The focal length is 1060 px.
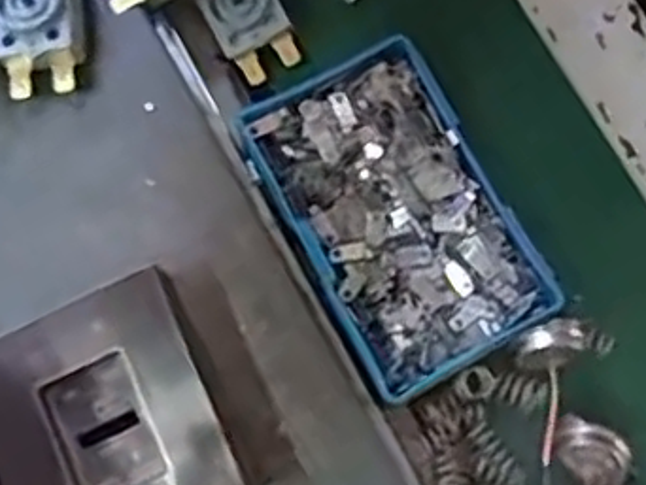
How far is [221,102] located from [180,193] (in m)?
0.056

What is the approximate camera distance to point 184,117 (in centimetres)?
37.2

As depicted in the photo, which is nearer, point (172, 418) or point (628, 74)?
point (172, 418)

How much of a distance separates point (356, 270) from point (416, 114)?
6.1cm

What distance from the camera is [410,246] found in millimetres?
382

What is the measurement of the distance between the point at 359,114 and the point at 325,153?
19mm

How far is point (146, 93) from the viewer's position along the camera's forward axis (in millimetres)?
372

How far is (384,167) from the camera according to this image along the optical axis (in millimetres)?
384

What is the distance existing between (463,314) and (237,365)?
0.080 meters

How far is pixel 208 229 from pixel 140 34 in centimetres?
7.5

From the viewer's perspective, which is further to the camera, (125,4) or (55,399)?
(125,4)

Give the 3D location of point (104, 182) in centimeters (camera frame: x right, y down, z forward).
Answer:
(-7.4, -2.1, 36.8)

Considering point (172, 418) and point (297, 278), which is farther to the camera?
point (297, 278)

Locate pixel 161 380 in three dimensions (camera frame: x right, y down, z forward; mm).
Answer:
(-48, 41, 333)

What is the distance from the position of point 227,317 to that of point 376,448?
0.212ft

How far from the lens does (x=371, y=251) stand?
382 millimetres

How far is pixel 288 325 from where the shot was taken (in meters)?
0.361

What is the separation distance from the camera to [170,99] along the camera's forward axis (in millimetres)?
373

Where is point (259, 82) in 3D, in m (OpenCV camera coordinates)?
(-0.024, -0.061, 0.402)

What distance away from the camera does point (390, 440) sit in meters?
0.356

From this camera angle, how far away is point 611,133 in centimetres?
39.1
